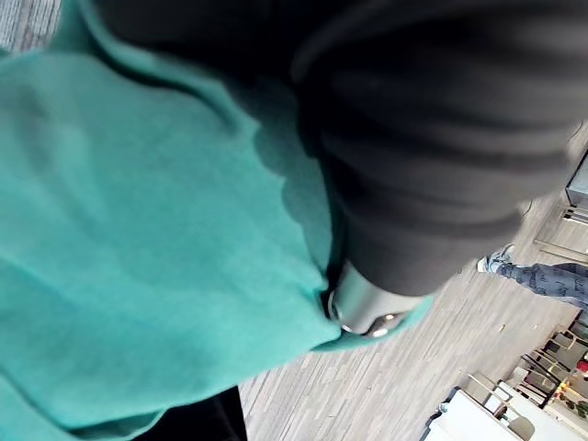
Is the spot at pixel column 432, row 261 nearer than 10 centimeters to the camera or not?
=> Yes.
From the viewpoint of this shot, is the spot at pixel column 95, row 266 under 2.3 centimeters away?
=> No.
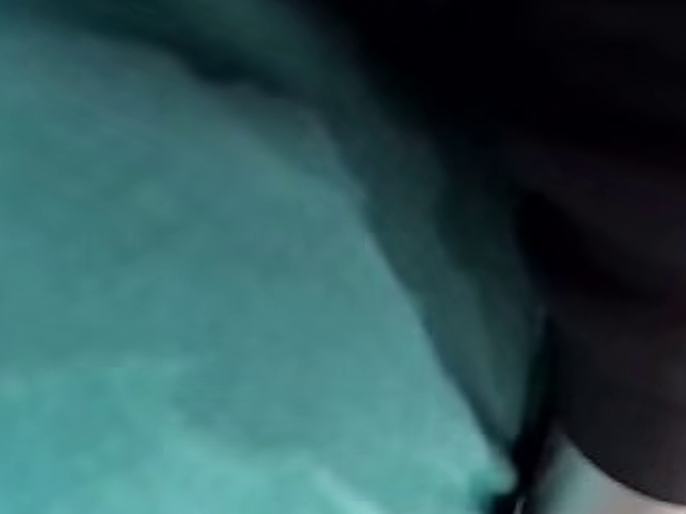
Is the spot at pixel column 628, row 431 nearer than 10 centimeters to the camera or not?
=> Yes.
From the viewpoint of this shot, is the spot at pixel column 359, row 141 under 12 centimeters away?
=> Yes.
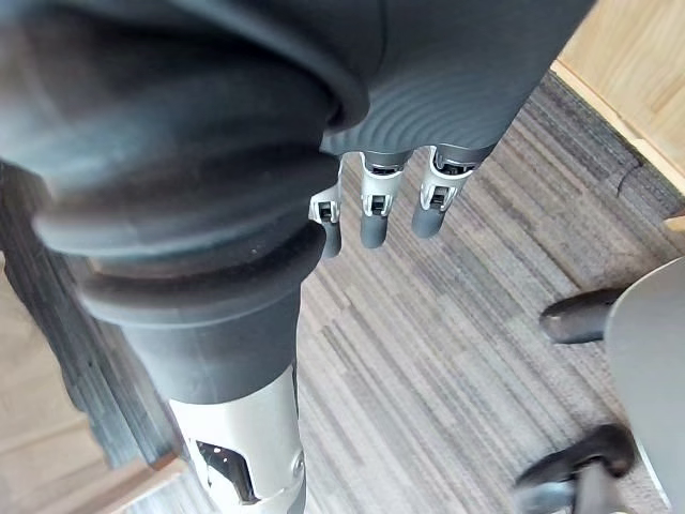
Is the spot at pixel column 274, row 254 nearer than 2.6 centimeters to the camera or not?
=> No.
From the viewpoint of this shot, is the spot at pixel column 316, row 497 under 110 centimeters away?
=> Yes.
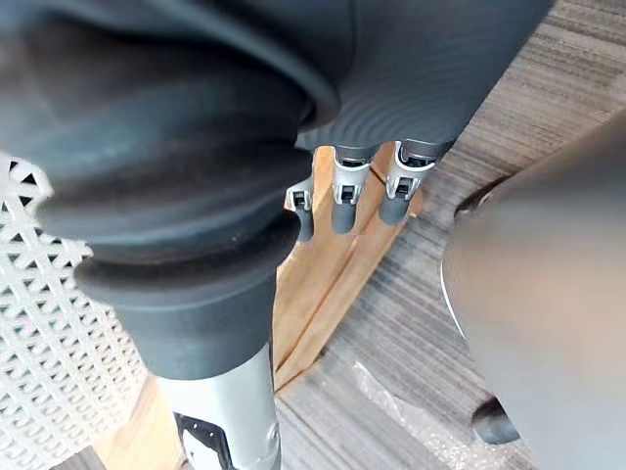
Is the spot at pixel column 563, row 198 nearer than 20 centimeters to the camera or not?
=> Yes.
From the viewpoint of this shot, is the spot at pixel column 615, row 444 under 5.1 centimeters away?
=> No.
